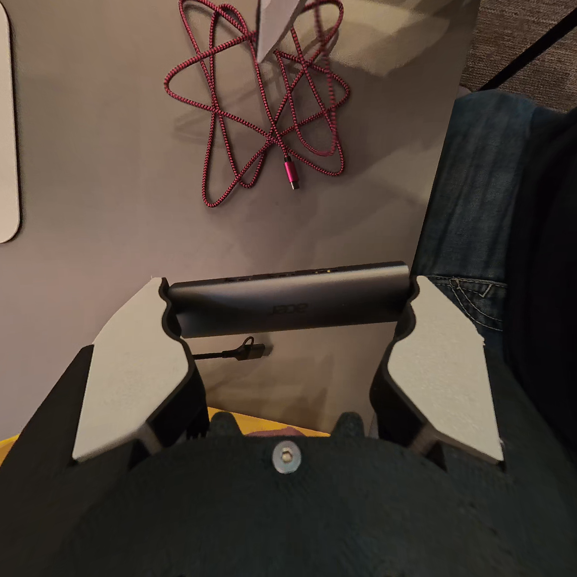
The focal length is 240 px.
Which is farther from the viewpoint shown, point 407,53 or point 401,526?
point 407,53

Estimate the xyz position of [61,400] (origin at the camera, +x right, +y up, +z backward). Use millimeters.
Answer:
(-59, -29, -63)

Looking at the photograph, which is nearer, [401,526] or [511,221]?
[401,526]

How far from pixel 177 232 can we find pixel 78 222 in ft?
0.337

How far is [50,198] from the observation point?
0.246 metres

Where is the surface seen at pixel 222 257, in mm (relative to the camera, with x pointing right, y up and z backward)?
(-68, 33, -252)

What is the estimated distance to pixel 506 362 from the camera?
0.245m

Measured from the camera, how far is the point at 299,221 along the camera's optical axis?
245 millimetres

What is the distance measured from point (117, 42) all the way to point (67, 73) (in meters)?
0.056

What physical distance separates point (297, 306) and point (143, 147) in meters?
0.242

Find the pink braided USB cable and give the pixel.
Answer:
[265,103]

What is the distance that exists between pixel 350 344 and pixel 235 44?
1.013 feet

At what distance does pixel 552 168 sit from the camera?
220 millimetres

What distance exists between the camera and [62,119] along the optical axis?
9.20 inches

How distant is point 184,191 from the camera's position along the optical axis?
242 millimetres

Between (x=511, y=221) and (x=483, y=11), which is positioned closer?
(x=511, y=221)

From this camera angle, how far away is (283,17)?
0.406 feet

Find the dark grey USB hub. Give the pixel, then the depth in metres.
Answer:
(288, 307), 0.111 metres

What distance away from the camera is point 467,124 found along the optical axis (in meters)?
0.273
